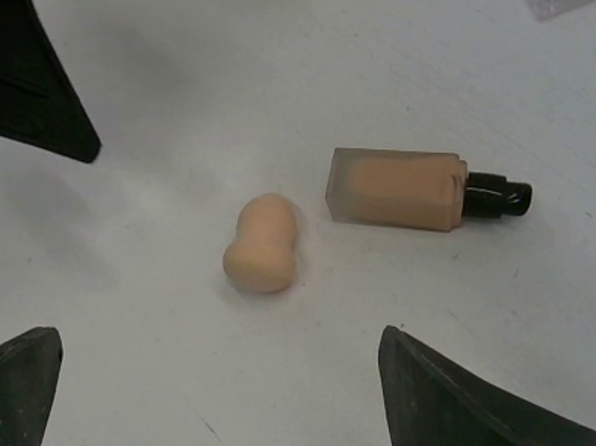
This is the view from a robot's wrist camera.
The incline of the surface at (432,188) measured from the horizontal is 4 degrees.
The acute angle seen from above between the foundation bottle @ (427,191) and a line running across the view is 13 degrees.
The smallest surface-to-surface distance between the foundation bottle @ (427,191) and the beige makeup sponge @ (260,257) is 2 cm.
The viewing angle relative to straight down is 28 degrees.
